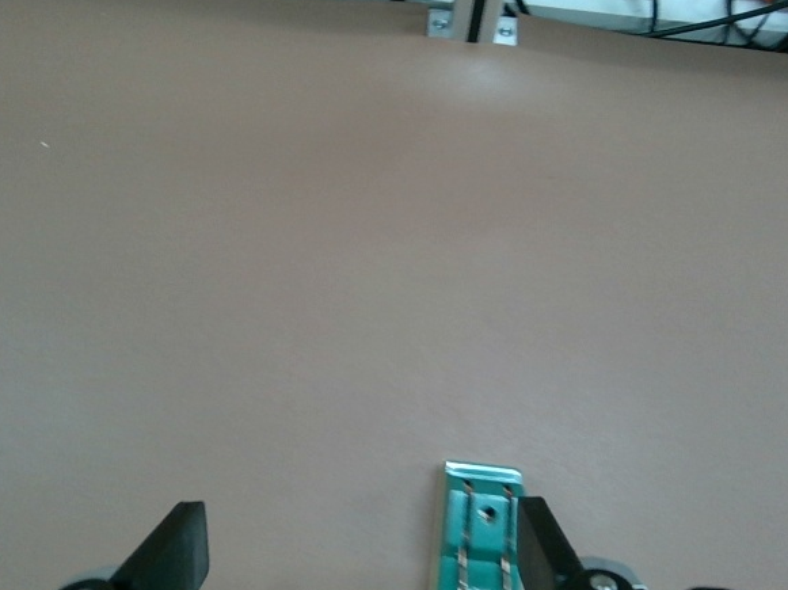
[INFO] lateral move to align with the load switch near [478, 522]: 51mm right
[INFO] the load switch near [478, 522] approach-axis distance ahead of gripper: 99mm
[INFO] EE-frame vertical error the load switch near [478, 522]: 54mm down
